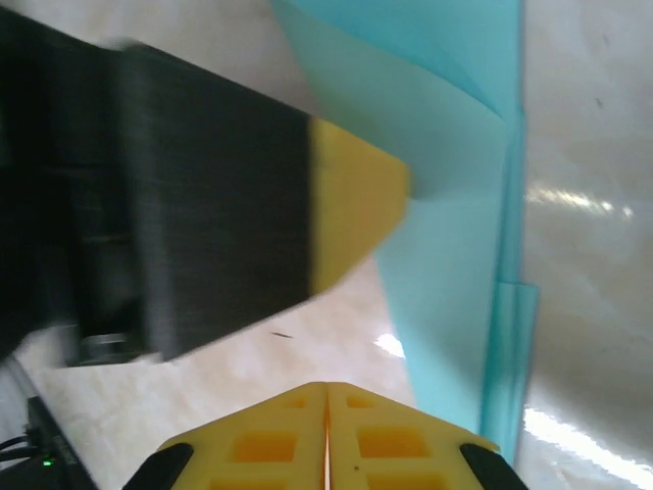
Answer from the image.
Operator: Where along the depth axis is the surface at (419, 44), counting from the camera (centimeters)?
Robot: 10.9 centimetres
Operator: Taking 45 centimetres as the threshold, is the surface at (89, 21) beyond it from the camera?
Robot: nope
Operator: What distance separates the surface at (509, 246) from the camera (centimeters)?
Robot: 10.0 centimetres
Operator: For this image, determine the depth of the surface at (329, 255). I need it in centimeters.
Robot: 7.3 centimetres
Operator: How far is it from the surface at (329, 255) over to the surface at (89, 21) (centimeters)?
Robot: 25.4 centimetres
Operator: What's the camera's distance to the surface at (96, 31) (centimeters)?
Robot: 23.0 centimetres
Operator: What's the z-distance of the surface at (598, 44) from the camera (centimeters)?
Robot: 8.4 centimetres
Operator: Could you tell me how far apart the surface at (509, 246) and the surface at (419, 44) really are (centimeters)?
Robot: 5.9 centimetres
